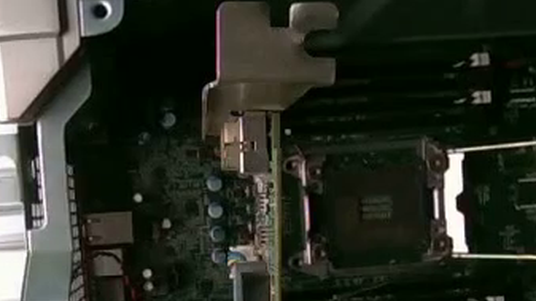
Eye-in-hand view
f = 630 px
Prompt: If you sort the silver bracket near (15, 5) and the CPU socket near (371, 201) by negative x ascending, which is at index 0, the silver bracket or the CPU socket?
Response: The CPU socket.

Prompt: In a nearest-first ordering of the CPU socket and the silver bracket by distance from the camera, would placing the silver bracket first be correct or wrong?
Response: Correct.

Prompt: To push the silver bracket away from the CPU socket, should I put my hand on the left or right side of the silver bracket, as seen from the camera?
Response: Right.

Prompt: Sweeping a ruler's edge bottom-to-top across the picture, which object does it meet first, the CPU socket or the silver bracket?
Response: The CPU socket.

